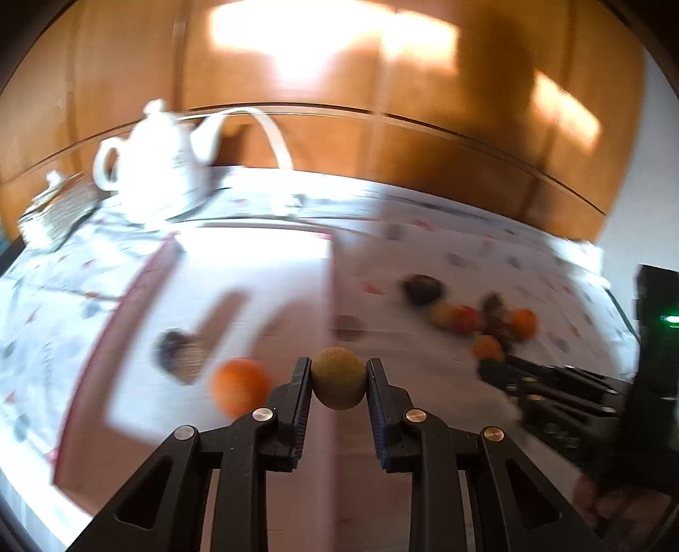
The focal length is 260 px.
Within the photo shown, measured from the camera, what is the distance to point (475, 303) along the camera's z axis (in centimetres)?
28.7

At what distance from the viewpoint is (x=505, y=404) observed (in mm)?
187

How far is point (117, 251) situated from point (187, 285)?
0.160m

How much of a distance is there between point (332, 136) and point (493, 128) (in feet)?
1.048

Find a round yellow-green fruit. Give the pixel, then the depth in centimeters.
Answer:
(338,378), 10.5 centimeters

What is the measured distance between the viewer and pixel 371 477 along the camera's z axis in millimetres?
137

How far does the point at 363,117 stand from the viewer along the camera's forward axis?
382 millimetres

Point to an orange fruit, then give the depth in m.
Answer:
[240, 385], 0.136 m

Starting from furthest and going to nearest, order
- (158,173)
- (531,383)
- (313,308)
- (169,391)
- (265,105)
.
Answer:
(265,105)
(158,173)
(313,308)
(169,391)
(531,383)

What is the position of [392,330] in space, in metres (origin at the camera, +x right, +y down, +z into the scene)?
(0.051, 0.031, 0.234)

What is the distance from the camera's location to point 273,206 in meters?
0.383

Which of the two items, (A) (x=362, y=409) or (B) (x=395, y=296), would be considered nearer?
(A) (x=362, y=409)

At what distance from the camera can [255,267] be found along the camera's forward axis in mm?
266

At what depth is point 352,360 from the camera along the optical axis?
111mm

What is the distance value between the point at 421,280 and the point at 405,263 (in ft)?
0.207

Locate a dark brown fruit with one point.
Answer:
[174,355]

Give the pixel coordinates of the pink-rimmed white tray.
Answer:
[255,272]

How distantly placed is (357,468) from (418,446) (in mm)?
99

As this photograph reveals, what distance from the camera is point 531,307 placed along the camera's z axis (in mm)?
302

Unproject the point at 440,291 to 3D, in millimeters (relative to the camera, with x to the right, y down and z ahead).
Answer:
(106, -5, 255)

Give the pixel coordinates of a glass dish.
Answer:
(55, 208)

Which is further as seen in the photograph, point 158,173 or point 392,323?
point 158,173
